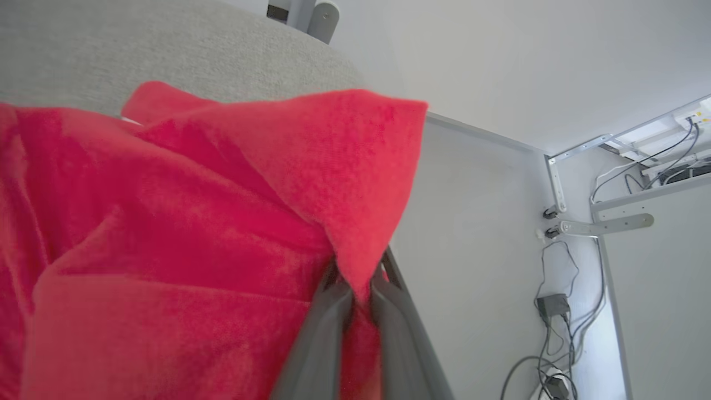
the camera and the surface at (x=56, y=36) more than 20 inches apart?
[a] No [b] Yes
[a] No
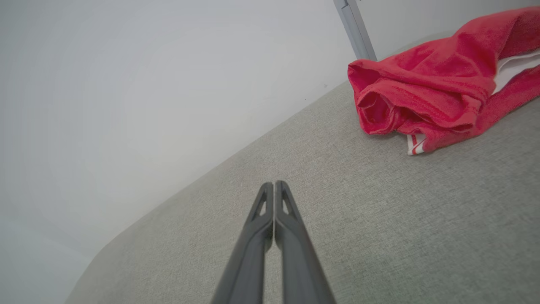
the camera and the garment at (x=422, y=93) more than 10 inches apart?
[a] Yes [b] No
[b] No
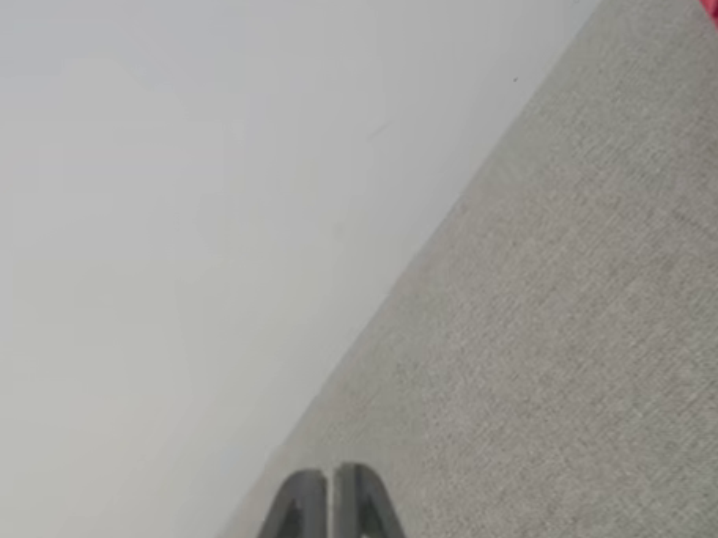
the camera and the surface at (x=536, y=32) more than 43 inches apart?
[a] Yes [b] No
[b] No
